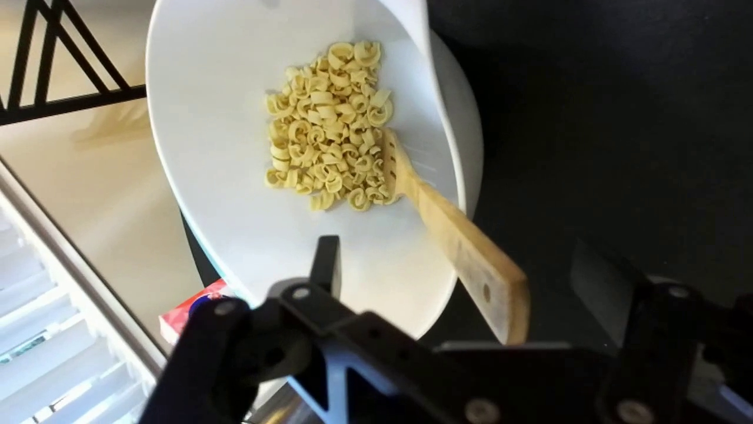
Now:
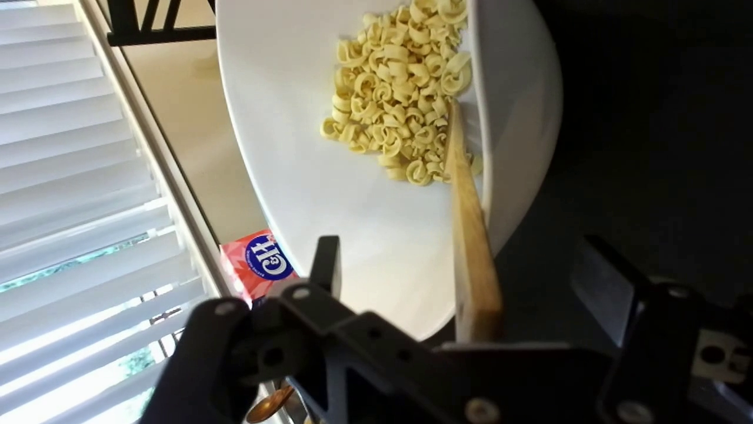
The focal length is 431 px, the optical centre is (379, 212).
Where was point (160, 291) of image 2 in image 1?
[73, 393]
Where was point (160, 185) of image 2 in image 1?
[55, 273]
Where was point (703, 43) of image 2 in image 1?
[572, 61]
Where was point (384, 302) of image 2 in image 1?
hidden
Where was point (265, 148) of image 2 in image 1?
[209, 205]
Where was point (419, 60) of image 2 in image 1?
[342, 101]
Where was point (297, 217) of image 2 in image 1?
[254, 265]
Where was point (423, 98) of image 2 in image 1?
[353, 132]
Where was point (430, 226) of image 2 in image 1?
[382, 246]
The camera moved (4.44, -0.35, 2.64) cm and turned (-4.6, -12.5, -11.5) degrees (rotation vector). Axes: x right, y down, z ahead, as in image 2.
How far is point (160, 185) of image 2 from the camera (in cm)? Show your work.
Same point in image 1: (55, 273)
Lens distortion: small
Corrected for the turn = (55, 273) rotated by (4.6, 12.5, 11.5) degrees = (182, 184)
Shift in x = 182 - 160 = 22 px
Pixels from centre = 182 - 379 = -197 px
Depth = (focal length · move right - pixels from centre · move ahead) / shift = (431 · 4.44 - (-197) · 2.64) / 22 = (1913.64 - (-520.08)) / 22 = 2433.72 / 22 = 110.6 cm
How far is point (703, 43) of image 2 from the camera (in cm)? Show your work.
Same point in image 1: (572, 61)
Lens distortion: small
Corrected for the turn = (572, 61) rotated by (4.6, 12.5, 11.5) degrees = (745, 55)
Shift in x = 745 - 703 = 42 px
Pixels from centre = 745 - 379 = 366 px
Depth = (focal length · move right - pixels from centre · move ahead) / shift = (431 · 4.44 - 366 · 2.64) / 42 = (1913.64 - 966.24) / 42 = 947.4 / 42 = 22.6 cm
